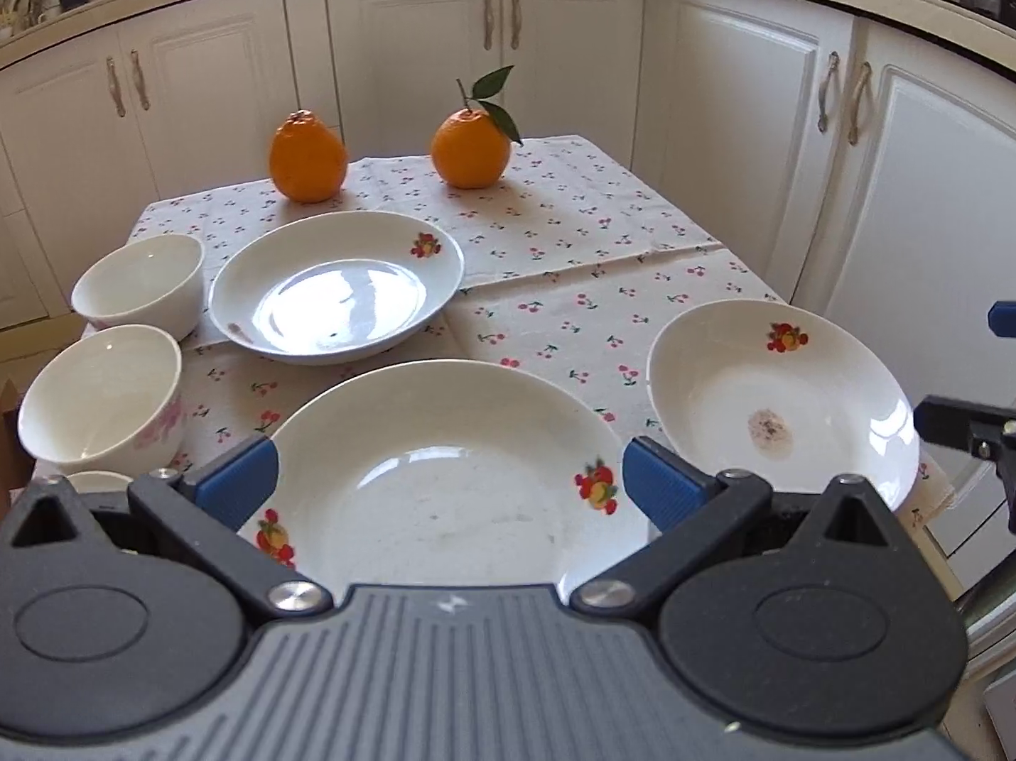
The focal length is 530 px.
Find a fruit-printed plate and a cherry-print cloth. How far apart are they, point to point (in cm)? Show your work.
Fruit-printed plate: pixel (333, 288), depth: about 40.2 cm
Cherry-print cloth: pixel (582, 263), depth: about 41.9 cm
Difference in the image plane: about 19.8 cm
Depth difference = 41.9 - 40.2 = 1.7 cm
Total distance = sqrt(difference in the image plane^2 + depth difference^2) = sqrt(19.8^2 + 1.7^2) = 19.9 cm
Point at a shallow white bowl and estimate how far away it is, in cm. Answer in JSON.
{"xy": [104, 407], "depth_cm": 28.3}
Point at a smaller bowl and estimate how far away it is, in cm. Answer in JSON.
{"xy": [151, 282], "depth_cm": 37.4}
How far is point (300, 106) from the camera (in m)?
1.064
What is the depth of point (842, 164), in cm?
67.9
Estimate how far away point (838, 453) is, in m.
0.248
